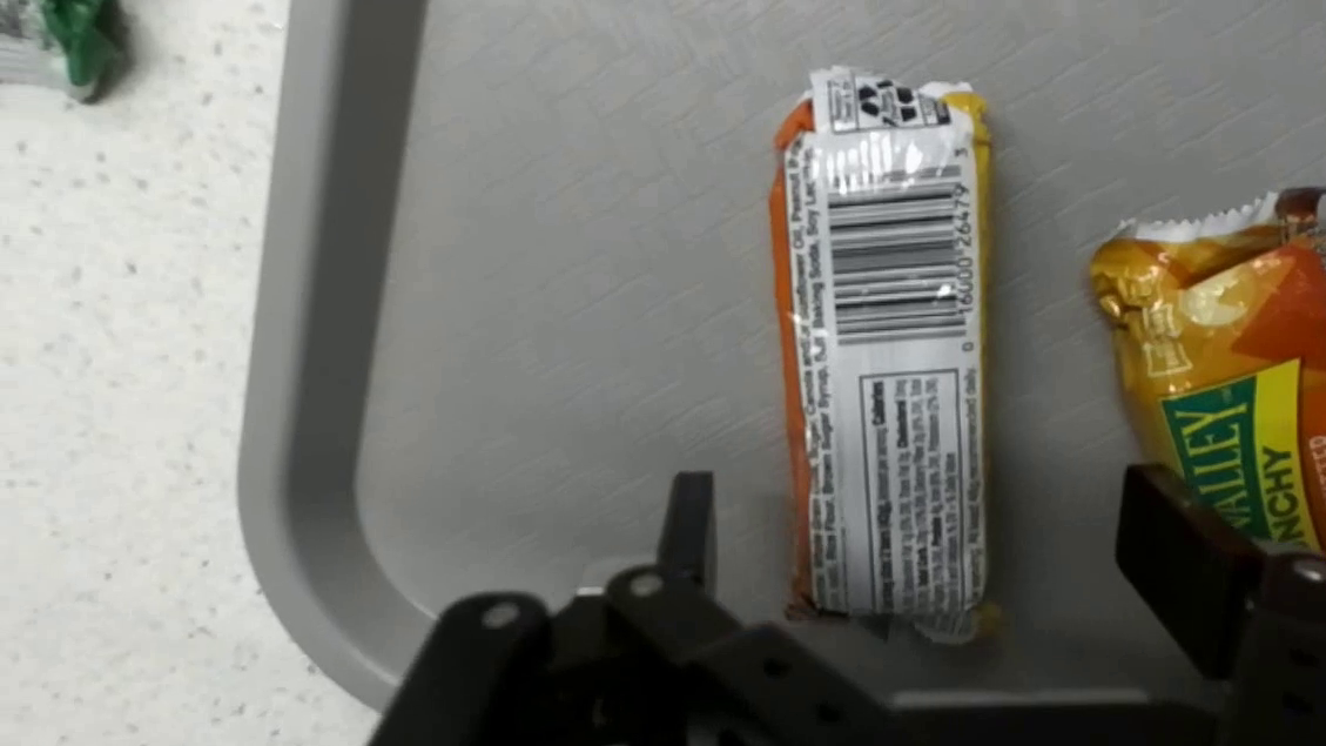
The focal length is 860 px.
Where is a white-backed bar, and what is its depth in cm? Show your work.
Pixel: (887, 376)
Edges: (880, 76), (880, 618)
Apparent size = 618 - 76 = 542 px
Physical size ≈ 10.7 cm
Depth = focal length × physical size / apparent size = 860 × 10.7 / 542 = 17.0 cm
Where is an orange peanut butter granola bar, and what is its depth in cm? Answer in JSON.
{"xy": [1269, 401], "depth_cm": 16.2}
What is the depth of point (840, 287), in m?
0.163
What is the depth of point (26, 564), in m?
0.224
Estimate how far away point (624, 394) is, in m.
0.198
